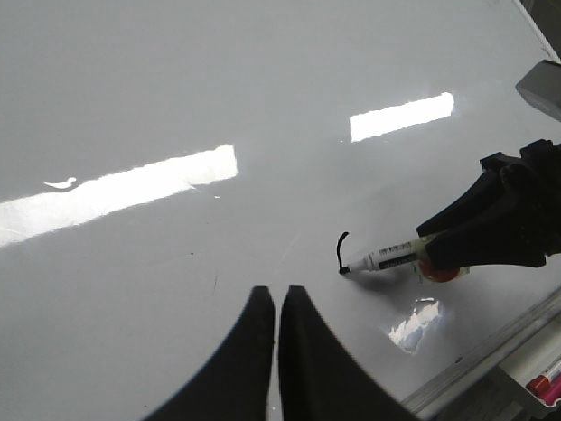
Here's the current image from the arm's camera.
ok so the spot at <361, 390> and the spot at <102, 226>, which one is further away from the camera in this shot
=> That's the spot at <102, 226>.
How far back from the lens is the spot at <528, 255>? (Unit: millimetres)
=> It's 291 millimeters away.
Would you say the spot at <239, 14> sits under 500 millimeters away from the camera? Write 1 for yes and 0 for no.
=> 1
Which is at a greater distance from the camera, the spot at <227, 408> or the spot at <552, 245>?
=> The spot at <552, 245> sits farther back.
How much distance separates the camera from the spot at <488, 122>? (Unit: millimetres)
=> It's roughly 520 millimeters from the lens.
